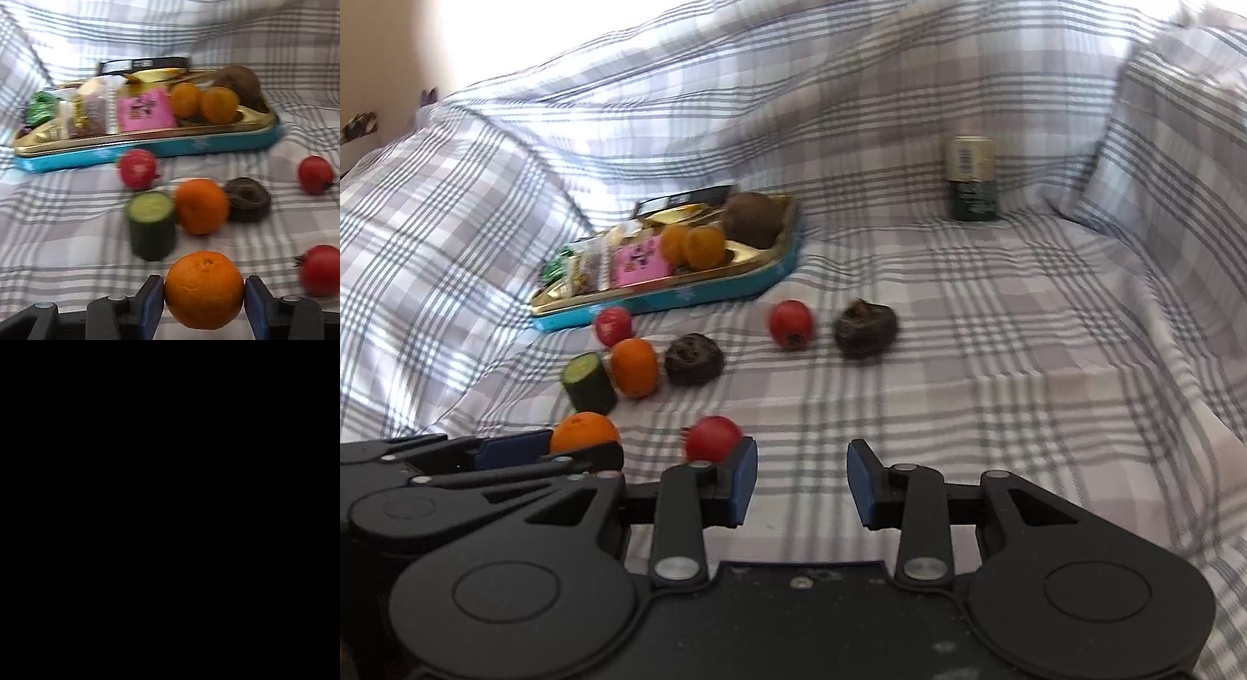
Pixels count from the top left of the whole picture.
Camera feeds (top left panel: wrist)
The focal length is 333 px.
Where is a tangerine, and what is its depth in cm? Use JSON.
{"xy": [205, 293], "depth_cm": 13.0}
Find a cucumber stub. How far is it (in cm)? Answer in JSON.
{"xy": [152, 225], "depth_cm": 21.4}
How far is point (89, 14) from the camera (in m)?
0.391
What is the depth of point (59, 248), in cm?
23.4
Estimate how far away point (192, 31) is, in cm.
41.9
